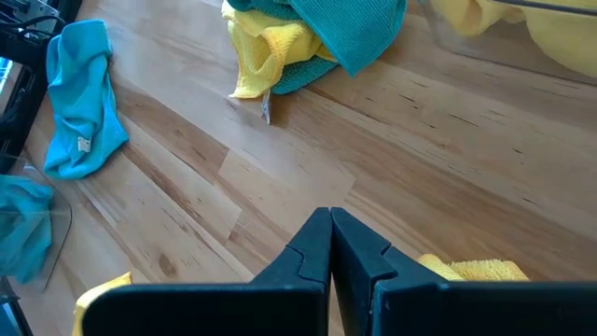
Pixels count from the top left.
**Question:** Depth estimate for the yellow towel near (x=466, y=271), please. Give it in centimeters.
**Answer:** The distance between the lens and the yellow towel near (x=466, y=271) is 19.3cm.

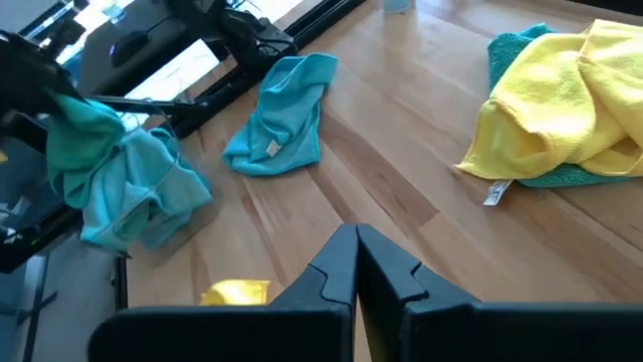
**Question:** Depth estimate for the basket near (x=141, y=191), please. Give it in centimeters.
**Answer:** The distance between the lens and the basket near (x=141, y=191) is 41.5cm.

